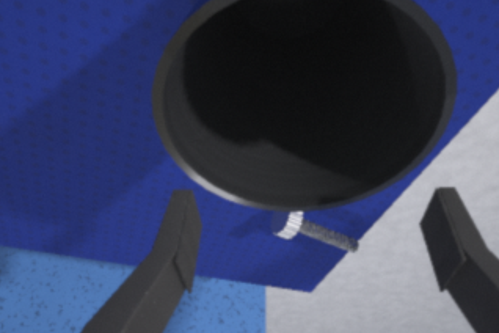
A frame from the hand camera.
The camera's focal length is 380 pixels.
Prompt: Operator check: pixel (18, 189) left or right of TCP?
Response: left

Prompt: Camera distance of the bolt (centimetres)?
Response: 29.6

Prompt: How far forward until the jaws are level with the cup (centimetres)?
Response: 8.6

